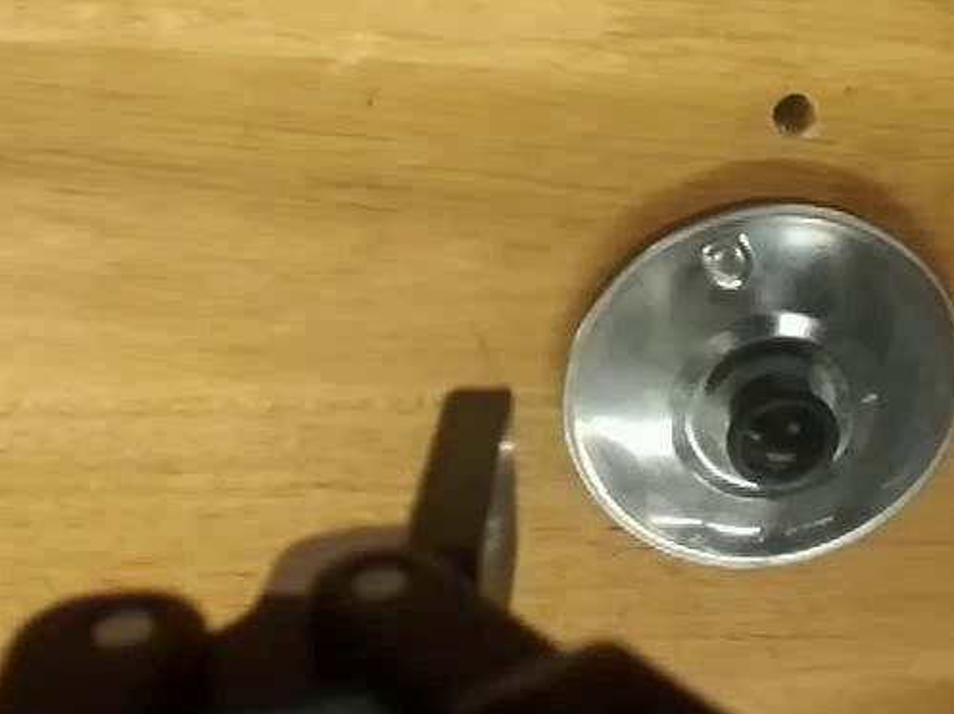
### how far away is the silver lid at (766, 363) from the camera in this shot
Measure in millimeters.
It's roughly 315 millimeters from the lens.

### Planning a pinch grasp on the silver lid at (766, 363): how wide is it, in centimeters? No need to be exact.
9 centimeters or so.

